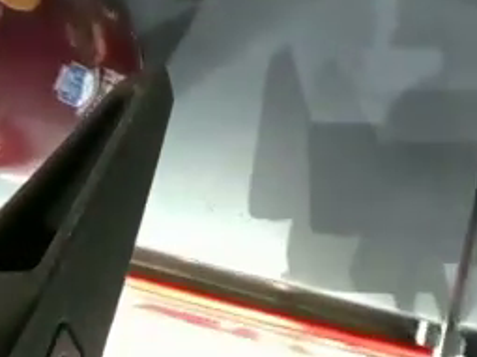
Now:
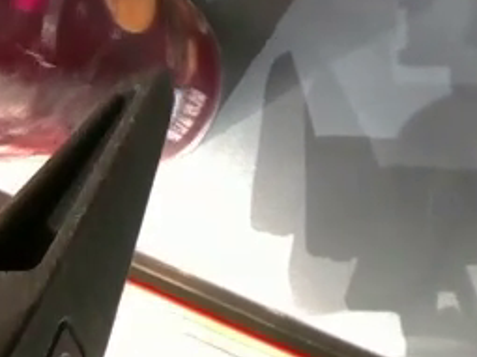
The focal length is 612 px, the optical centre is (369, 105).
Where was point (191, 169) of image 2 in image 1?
out of view
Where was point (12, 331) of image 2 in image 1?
on the gripper
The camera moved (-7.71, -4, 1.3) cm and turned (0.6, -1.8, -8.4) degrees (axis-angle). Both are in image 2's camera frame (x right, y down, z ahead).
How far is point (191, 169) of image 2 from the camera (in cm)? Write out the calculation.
Match in image 1: out of view, so can't triangulate
Depth by eye ≈ 20.7 cm
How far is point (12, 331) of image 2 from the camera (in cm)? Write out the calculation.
Match in image 1: it moves with the camera, so can't triangulate
Depth by eye ≈ 6.6 cm
